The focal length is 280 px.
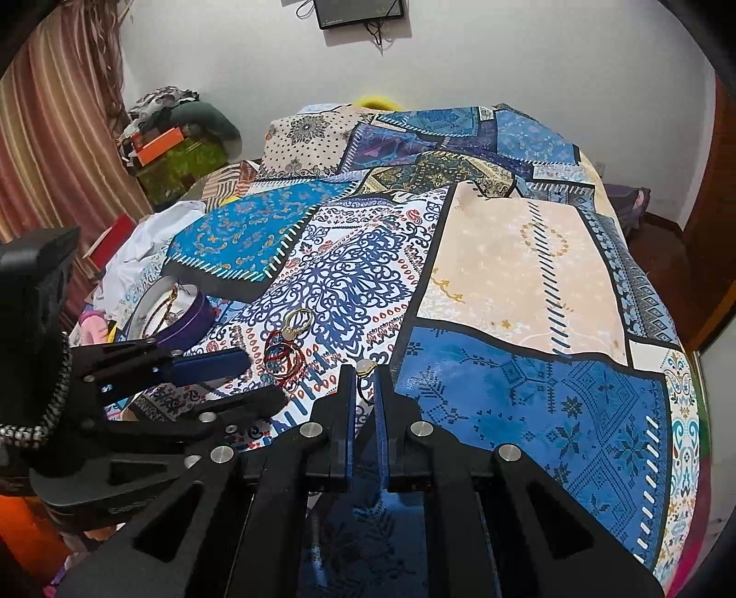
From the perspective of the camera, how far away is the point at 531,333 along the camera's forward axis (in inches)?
6.30

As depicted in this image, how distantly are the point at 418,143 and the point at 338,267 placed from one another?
51.0 centimetres

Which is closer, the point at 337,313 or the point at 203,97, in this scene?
the point at 337,313

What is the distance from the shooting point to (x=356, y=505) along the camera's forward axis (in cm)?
9.0

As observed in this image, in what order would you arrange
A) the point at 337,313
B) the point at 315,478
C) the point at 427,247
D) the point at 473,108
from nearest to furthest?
the point at 315,478
the point at 337,313
the point at 427,247
the point at 473,108

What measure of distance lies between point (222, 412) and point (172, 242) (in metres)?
0.36

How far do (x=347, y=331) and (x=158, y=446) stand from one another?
124 millimetres

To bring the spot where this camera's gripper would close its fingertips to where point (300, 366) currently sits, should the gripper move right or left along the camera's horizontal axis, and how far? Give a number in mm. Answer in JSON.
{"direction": "left", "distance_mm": 36}

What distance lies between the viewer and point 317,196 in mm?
412

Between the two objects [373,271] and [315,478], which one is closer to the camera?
[315,478]

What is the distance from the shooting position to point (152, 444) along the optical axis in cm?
8.2

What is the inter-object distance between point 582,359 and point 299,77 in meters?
1.62

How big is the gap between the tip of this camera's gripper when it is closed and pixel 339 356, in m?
0.04

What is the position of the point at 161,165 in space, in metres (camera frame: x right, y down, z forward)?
(-1.098, -0.769, 1.158)

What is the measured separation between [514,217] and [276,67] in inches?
60.46

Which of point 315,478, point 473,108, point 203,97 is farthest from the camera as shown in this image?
point 203,97

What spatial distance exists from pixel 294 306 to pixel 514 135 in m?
0.64

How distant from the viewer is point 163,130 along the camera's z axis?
106.5cm

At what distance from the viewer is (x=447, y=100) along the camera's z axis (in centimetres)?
106.6

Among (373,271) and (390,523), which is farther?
(373,271)

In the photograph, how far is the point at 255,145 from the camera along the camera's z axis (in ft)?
4.89

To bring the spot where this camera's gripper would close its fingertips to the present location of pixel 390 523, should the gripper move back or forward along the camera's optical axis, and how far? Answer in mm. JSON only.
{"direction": "back", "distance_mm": 46}

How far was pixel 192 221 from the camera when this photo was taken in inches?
31.98

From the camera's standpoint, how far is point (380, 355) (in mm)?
157

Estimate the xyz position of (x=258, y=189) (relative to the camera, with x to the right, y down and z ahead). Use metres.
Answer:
(-0.228, -0.262, 0.586)

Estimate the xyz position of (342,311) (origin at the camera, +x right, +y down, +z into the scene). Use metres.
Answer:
(-0.011, 0.005, 0.184)

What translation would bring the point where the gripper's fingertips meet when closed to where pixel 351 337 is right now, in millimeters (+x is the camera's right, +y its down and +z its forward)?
(-6, -17, 40)
